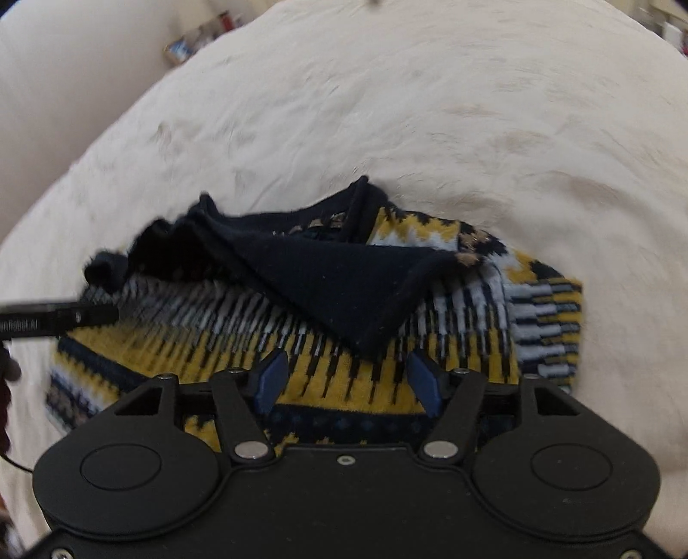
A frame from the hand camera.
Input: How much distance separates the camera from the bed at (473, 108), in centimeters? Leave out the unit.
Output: 26.8
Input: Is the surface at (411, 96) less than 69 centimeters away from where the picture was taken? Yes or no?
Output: yes
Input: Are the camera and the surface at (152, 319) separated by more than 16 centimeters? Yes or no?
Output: yes
